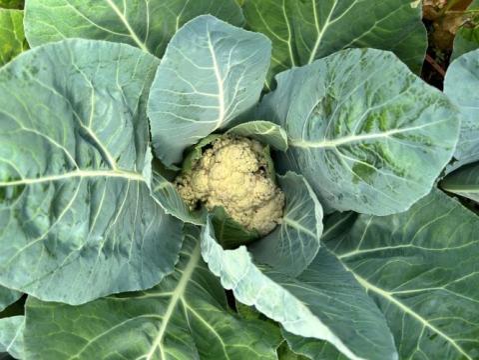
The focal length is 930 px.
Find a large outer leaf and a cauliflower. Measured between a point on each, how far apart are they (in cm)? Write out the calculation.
Large outer leaf: pixel (363, 131), depth ≈ 111.0 cm
Cauliflower: pixel (235, 183), depth ≈ 125.9 cm
Gap across the image ≈ 16.7 cm
Depth gap = 125.9 − 111.0 = 14.9 cm
Distance = √(gap across the image² + depth gap²) = √(16.7² + 14.9²) = 22.4 cm
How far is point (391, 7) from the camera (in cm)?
127.4
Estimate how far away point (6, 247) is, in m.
1.07
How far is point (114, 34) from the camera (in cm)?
124.7
